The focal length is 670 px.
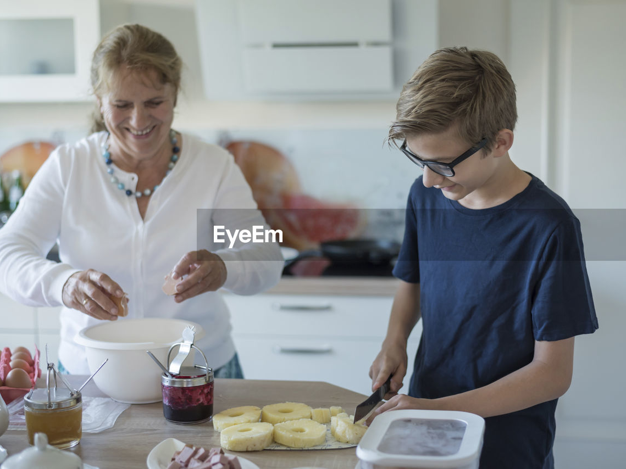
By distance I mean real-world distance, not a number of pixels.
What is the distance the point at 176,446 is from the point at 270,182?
2054 millimetres

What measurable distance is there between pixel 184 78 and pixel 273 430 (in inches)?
82.5

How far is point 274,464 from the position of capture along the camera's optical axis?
1.03 metres

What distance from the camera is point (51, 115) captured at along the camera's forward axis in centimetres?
305

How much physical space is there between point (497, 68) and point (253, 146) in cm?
192

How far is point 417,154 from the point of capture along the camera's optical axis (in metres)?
1.17

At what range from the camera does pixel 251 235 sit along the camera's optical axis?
1689 mm

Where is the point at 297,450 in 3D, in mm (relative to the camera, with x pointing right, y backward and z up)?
(-25, -1074, -346)

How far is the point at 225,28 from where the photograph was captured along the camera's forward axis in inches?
105

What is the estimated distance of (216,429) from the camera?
1137mm

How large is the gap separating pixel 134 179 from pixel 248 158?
4.53 feet

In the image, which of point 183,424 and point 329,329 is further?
point 329,329

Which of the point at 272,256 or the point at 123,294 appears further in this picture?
the point at 272,256

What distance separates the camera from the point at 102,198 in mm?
1629

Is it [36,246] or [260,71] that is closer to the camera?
[36,246]

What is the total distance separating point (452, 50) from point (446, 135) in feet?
0.52

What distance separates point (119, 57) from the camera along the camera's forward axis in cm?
153

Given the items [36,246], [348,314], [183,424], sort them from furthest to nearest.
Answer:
[348,314], [36,246], [183,424]

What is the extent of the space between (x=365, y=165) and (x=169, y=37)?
1.05m

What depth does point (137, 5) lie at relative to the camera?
9.68 feet

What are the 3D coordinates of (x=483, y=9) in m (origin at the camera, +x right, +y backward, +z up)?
(0.71, -2.81, 0.94)

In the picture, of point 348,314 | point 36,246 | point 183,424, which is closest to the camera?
point 183,424

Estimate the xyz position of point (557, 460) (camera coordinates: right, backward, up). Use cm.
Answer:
(96, -266, -89)
